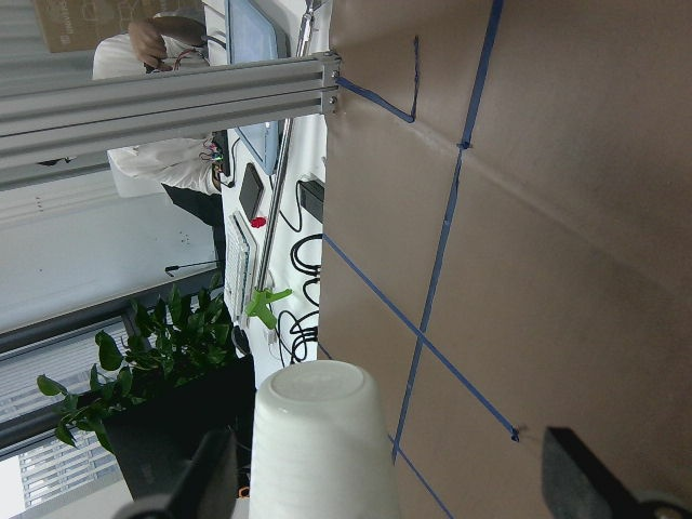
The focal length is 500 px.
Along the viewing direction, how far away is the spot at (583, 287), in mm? ~393 millimetres
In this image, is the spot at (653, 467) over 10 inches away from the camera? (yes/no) yes
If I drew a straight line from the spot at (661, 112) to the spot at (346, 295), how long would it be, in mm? ~512 millimetres
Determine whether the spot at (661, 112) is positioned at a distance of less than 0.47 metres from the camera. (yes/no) yes
